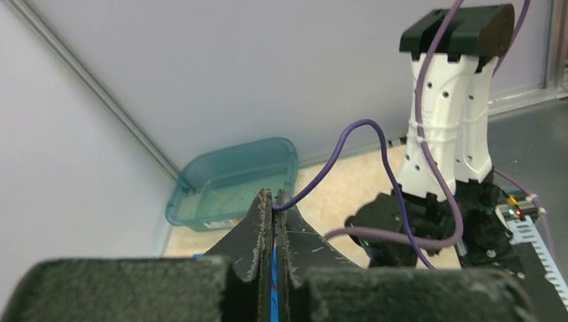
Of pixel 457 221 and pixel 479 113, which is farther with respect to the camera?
pixel 479 113

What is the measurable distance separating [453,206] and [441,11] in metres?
0.25

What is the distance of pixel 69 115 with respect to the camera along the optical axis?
2.620ft

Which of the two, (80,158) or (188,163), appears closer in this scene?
(80,158)

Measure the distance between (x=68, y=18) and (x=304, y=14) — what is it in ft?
1.73

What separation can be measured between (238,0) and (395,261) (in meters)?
0.59

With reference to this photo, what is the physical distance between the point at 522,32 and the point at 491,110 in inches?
6.94

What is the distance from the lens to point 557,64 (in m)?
0.76

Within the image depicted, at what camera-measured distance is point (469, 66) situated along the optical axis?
0.40 metres

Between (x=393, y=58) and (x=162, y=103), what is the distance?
586 mm

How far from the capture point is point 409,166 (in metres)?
0.46

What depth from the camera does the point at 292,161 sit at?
2.862 feet

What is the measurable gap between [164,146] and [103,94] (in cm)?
22.3

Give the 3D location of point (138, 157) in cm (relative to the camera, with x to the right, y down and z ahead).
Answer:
(-41.3, -1.0, 98.2)

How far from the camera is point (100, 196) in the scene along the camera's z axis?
83.4cm

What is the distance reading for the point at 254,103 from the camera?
901mm

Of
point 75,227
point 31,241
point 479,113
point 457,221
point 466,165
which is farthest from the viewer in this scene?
point 75,227

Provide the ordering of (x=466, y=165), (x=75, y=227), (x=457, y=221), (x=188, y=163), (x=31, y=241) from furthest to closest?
(x=188, y=163) → (x=75, y=227) → (x=31, y=241) → (x=466, y=165) → (x=457, y=221)

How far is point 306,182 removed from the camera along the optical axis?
91.6cm

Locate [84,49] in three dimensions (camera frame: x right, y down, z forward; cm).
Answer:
(-47.7, -26.7, 81.2)

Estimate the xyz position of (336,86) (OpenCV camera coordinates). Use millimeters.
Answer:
(127, -180, 850)

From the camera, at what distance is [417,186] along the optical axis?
45.2cm
